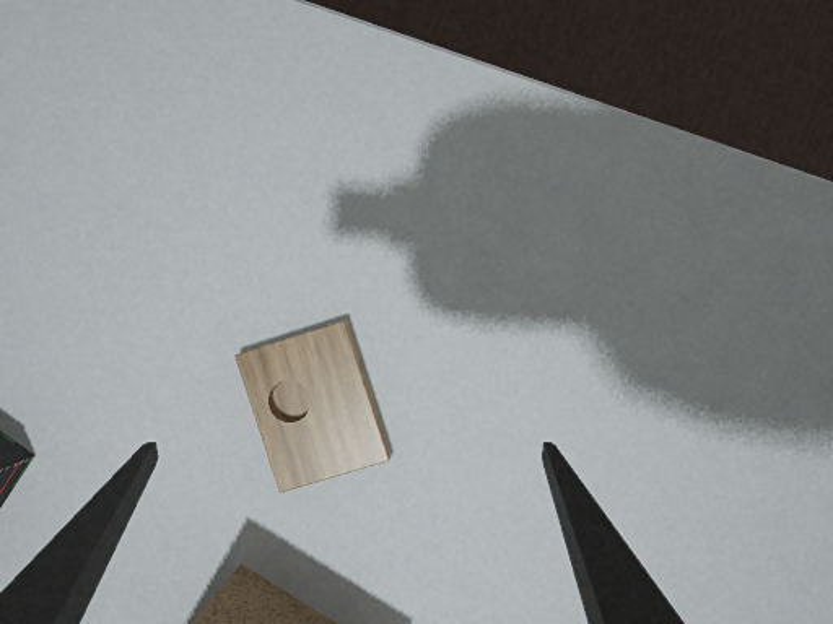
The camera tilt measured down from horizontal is 85°.
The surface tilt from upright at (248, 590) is 0°.
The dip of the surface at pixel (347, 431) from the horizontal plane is 0°.
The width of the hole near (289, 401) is 2 cm.
